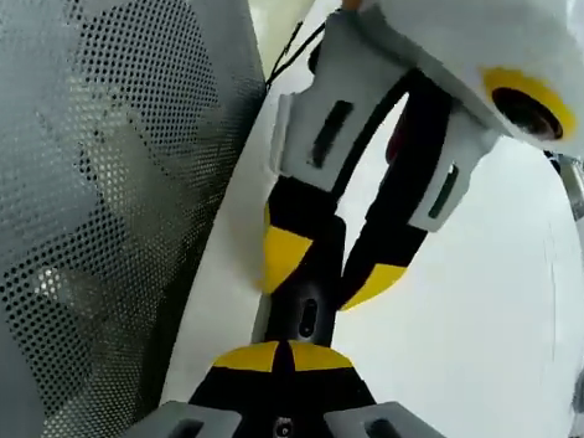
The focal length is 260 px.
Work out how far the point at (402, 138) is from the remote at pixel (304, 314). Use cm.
10.9 cm.
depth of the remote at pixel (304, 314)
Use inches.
5.5 in.
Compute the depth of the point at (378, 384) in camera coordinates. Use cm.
14.8 cm.
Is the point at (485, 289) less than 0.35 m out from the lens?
Yes.
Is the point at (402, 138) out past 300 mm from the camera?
No.
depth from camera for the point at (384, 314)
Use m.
0.170 m.
